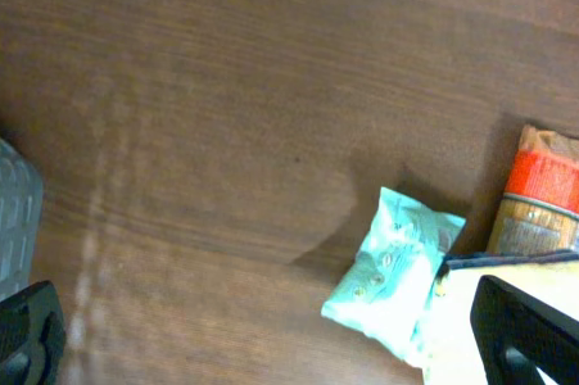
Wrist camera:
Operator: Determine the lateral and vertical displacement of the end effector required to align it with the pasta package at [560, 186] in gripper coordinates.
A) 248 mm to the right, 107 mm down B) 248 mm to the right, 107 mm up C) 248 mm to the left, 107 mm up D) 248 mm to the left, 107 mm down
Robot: A
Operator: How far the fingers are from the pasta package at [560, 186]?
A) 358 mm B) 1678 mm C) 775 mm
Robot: A
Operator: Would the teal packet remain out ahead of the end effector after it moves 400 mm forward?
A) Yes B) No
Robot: B
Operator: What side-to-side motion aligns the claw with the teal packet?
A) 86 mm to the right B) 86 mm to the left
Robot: A
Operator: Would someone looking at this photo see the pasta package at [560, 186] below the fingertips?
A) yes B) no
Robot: B
